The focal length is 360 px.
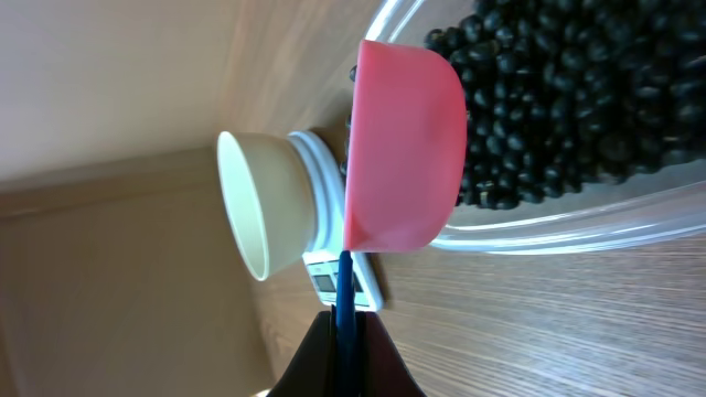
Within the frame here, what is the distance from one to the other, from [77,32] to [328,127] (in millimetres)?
419

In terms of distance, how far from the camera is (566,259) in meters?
0.19

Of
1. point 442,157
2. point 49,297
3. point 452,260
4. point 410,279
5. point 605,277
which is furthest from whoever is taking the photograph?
point 49,297

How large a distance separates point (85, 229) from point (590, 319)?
1.17 m

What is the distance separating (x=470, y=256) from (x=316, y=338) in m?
0.20

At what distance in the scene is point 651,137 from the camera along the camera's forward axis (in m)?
0.12

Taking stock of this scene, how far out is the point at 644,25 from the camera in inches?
4.65

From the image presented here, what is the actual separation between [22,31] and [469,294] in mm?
644

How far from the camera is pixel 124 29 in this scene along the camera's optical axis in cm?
53.2

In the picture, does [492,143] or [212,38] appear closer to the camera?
[492,143]

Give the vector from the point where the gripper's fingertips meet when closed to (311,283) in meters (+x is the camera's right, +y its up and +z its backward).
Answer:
(-0.060, -0.102, -0.475)

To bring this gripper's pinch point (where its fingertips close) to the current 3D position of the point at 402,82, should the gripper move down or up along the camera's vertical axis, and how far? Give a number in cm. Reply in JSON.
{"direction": "up", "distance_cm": 6.8}

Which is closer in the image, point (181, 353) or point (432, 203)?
point (432, 203)

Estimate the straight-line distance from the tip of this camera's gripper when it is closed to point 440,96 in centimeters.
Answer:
7.0

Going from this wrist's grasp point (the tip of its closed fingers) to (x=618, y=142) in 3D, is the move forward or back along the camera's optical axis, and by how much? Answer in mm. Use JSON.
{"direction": "forward", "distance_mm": 32}

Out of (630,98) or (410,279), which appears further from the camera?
(410,279)

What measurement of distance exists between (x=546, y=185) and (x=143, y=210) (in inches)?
44.41

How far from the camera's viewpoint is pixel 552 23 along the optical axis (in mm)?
143

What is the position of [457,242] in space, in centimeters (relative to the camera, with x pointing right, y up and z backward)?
(4.7, -1.9, -15.6)

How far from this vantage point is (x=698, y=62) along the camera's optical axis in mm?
102

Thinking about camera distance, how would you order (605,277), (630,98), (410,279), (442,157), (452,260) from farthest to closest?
1. (410,279)
2. (452,260)
3. (605,277)
4. (630,98)
5. (442,157)

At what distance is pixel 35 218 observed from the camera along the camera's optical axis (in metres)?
0.94

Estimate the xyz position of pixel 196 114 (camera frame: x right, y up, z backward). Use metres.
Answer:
(-0.382, 0.210, -0.893)

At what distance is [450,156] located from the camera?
10.4 cm

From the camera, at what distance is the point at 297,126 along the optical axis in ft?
1.54

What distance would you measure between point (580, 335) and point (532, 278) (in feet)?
0.12

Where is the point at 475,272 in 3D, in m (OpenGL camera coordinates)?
(0.089, -0.053, -0.251)
